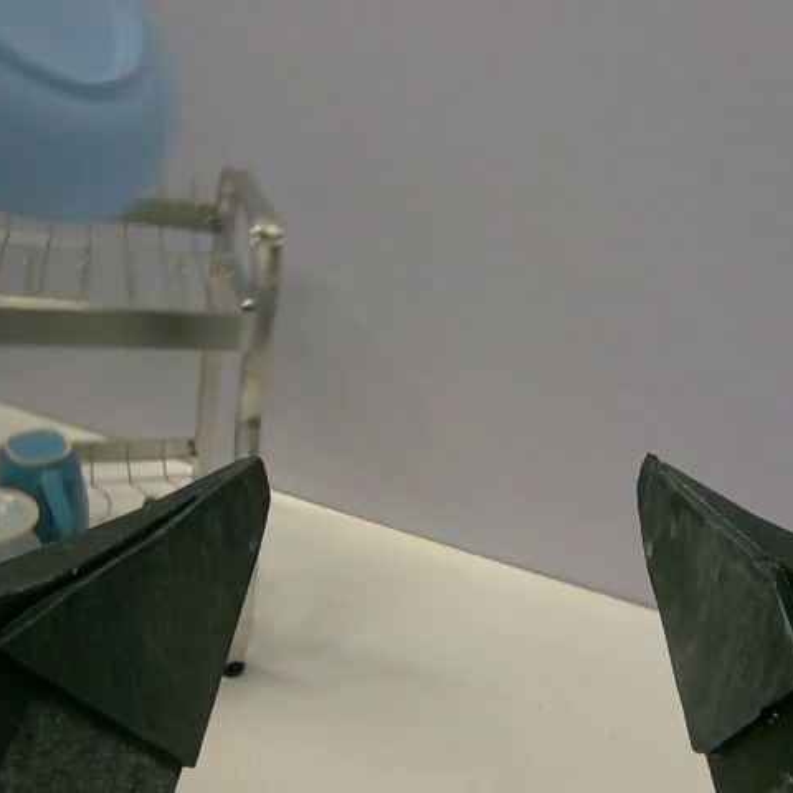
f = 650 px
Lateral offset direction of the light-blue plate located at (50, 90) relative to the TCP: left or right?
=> Left.
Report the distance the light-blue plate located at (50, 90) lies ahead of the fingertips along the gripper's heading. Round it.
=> Around 13 centimeters.
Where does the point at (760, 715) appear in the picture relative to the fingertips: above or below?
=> Below.
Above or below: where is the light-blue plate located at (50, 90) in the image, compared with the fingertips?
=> Above.
